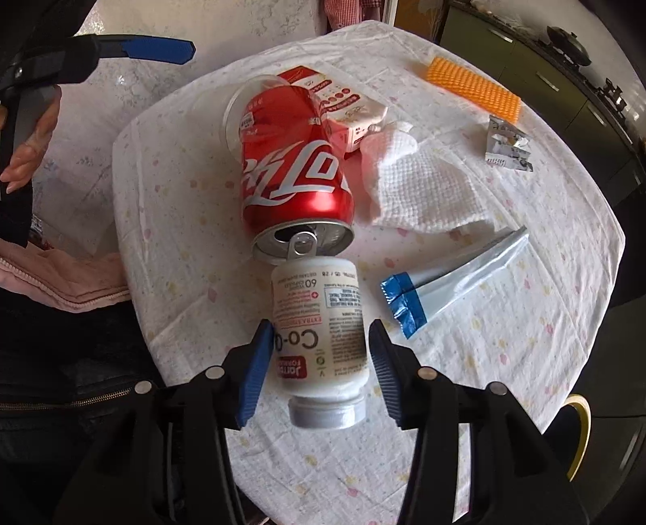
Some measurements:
Question: Estimate the camera's range to point (359, 177).
Answer: approx. 7.2 inches

Question: Which of point (388, 398) or point (470, 219) is the shorter distance from the camera?
Answer: point (388, 398)

Question: Give me the range from the camera to point (433, 190).
Answer: approx. 6.2 inches

Question: Find how much deeper point (514, 354) is than point (299, 133) in this image.
Answer: approx. 1.0 inches

